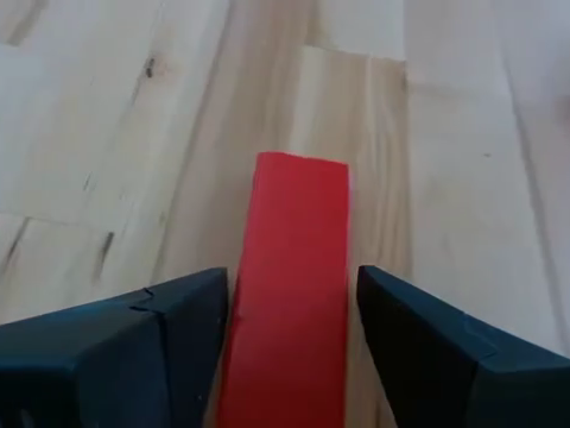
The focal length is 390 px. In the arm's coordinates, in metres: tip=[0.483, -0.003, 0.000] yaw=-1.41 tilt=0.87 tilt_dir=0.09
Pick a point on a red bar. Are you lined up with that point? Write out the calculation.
Red bar: at (293, 238)
Going straight down, the gripper lands at: (289, 284)
Error right in the image ≈ 0.000 m
Error up in the image ≈ 0.009 m
Image right, in the arm's axes = (cos(yaw), sin(yaw)) = (cos(-1.41), sin(-1.41)) = (0.160, -0.987)
Image up, in the arm's axes = (-sin(yaw), cos(yaw)) = (0.987, 0.160)
Move = error right · image right + error up · image up = 0.000 · (0.160, -0.987) + 0.009 · (0.987, 0.160) = (0.009, 0.001) m
Target = tip + move = (0.483, -0.003) + (0.009, 0.001) = (0.492, -0.002) m
Length of the move = √(0.009² + 0.001²) = 0.009 m
Lined up (within 0.02 m)? 0.009 < 0.02, so yes
